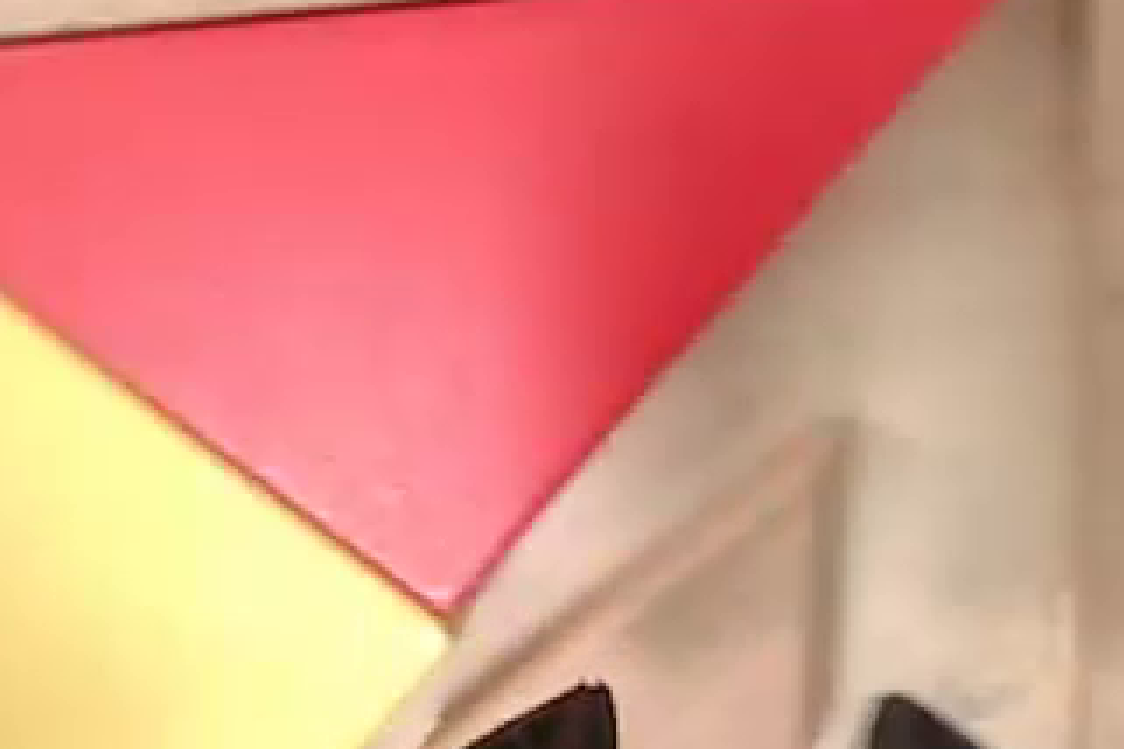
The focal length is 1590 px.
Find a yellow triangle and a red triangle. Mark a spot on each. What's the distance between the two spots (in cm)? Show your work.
Yellow triangle: pixel (145, 652), depth ≈ 14.2 cm
Red triangle: pixel (393, 250), depth ≈ 12.6 cm
Difference in the image plane ≈ 4.2 cm
Depth difference = 14.2 - 12.6 = 1.6 cm
Total distance = √(difference in the image plane² + depth difference²) = √(4.2² + 1.6²) = 4.5 cm
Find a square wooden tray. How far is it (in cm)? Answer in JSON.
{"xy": [1062, 152], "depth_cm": 12.4}
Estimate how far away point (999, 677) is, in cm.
14.5
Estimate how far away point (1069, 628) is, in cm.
14.2
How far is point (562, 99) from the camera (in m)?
0.120
